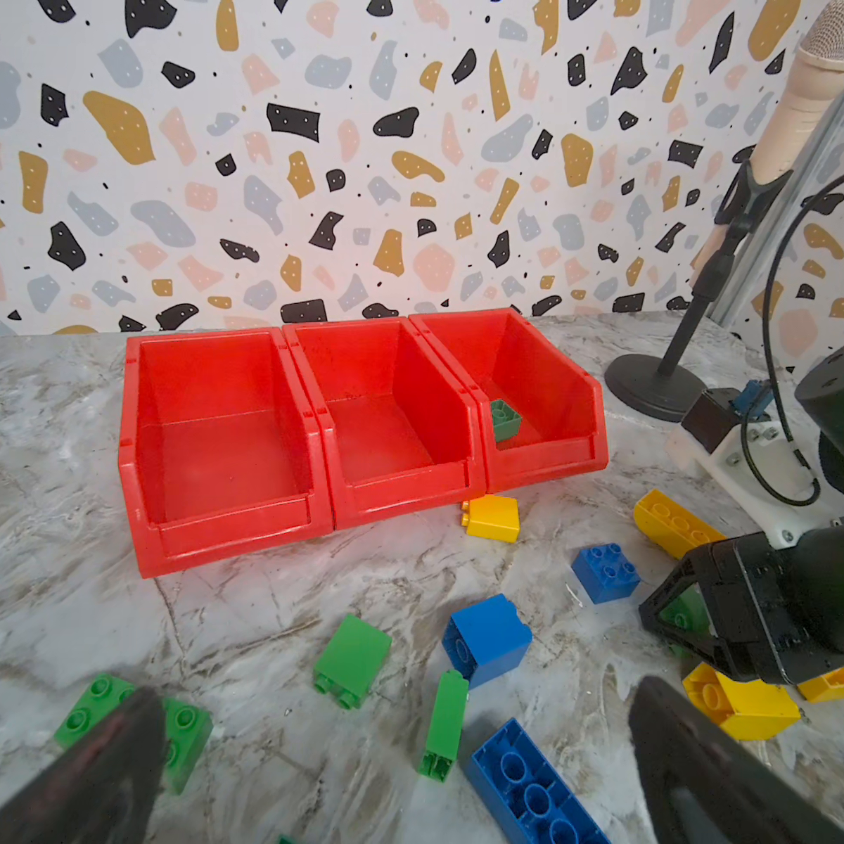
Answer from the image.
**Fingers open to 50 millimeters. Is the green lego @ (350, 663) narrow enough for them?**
Yes.

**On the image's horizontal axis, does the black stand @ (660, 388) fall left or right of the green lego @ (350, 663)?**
Right.

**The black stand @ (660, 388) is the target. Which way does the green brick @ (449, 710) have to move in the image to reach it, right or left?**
Right.

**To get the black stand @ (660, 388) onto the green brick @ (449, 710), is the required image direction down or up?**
Down.

